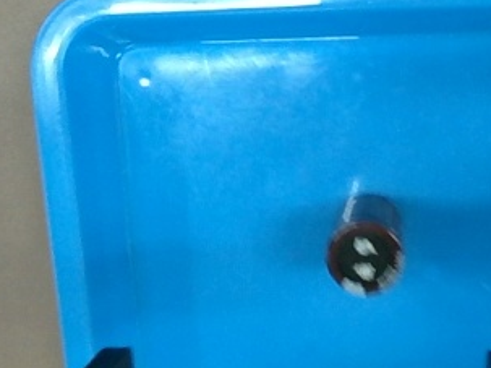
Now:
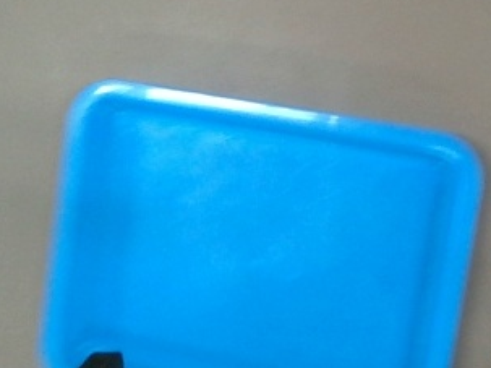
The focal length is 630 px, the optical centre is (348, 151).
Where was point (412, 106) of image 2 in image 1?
out of view
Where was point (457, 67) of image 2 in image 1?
out of view
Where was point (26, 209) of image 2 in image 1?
out of view
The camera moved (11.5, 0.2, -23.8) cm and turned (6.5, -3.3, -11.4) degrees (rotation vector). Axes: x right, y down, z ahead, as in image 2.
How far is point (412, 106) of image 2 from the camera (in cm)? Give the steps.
Match in image 1: out of view, so can't triangulate
Depth ≈ 49.8 cm
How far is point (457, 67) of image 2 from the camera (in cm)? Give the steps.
Match in image 1: out of view, so can't triangulate
Depth ≈ 49.1 cm
